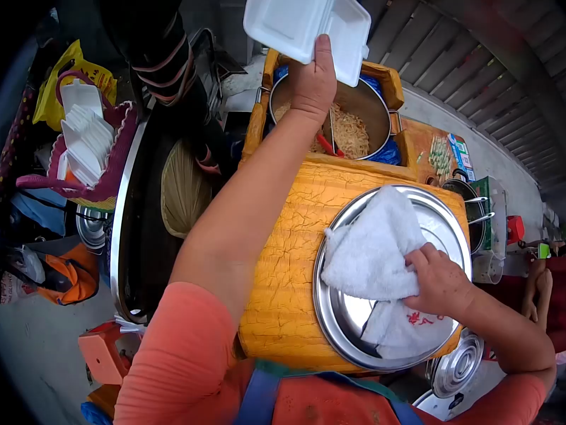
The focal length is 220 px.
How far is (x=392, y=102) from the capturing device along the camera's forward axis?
549mm

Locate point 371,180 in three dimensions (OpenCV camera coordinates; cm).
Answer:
(16.4, -6.1, 38.2)

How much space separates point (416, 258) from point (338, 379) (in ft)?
0.70

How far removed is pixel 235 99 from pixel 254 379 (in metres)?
0.91

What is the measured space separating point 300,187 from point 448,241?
0.31 meters

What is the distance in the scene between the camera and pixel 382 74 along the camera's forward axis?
0.55m

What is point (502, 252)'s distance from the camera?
58.1cm

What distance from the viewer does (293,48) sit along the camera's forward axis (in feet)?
0.65

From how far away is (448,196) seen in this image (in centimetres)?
39.2

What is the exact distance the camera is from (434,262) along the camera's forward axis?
260 mm

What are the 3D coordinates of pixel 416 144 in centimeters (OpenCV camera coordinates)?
(60.5, -32.6, 83.3)

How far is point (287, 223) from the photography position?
35.8cm

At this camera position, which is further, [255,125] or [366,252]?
[255,125]

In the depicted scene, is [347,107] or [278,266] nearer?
[278,266]

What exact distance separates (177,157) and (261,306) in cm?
35.7

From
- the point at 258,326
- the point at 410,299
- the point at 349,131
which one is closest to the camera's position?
the point at 410,299

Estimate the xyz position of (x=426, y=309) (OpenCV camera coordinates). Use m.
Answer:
(0.207, 0.141, 0.244)

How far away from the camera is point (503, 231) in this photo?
0.60 metres

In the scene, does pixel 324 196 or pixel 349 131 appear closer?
pixel 324 196

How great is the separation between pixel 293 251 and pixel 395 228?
0.17 meters

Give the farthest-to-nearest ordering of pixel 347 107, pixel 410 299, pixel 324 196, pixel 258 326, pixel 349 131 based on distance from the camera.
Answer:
pixel 347 107 → pixel 349 131 → pixel 324 196 → pixel 258 326 → pixel 410 299

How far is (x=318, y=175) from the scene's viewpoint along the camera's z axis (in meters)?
0.38

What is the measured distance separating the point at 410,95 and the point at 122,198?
2111 mm
